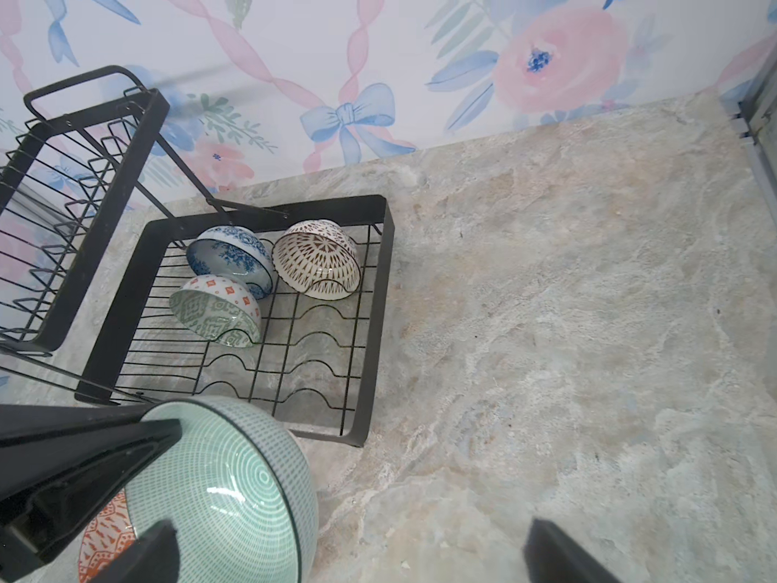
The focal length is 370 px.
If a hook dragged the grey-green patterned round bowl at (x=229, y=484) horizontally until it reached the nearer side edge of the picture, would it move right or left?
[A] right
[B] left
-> B
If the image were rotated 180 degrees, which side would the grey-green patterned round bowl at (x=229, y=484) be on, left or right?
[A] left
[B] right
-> B
